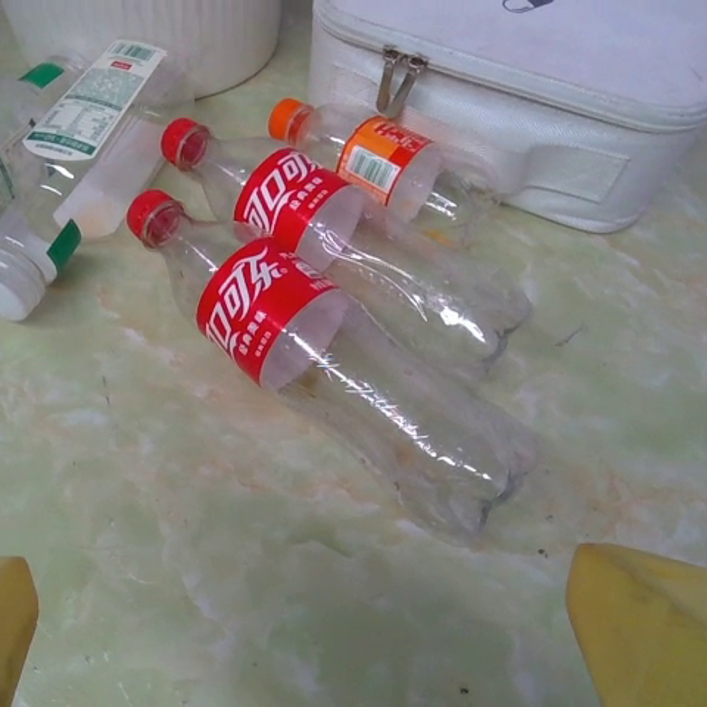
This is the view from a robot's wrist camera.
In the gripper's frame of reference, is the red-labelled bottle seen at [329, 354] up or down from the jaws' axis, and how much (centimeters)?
3.5 cm down

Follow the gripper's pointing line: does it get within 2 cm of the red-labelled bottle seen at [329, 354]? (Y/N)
N

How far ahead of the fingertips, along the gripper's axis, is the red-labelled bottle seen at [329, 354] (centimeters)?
16.3 cm

